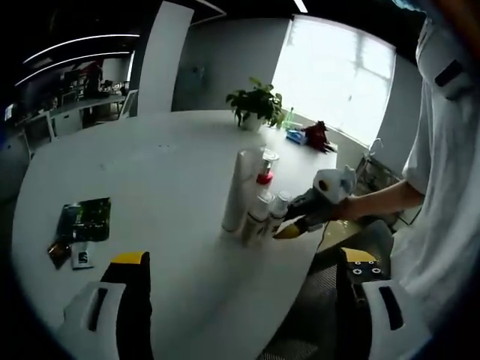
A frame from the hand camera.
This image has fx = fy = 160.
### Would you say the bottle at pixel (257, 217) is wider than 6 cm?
No.

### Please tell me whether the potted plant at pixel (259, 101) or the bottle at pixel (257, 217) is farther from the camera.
potted plant

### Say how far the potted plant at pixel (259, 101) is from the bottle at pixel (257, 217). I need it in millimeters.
836

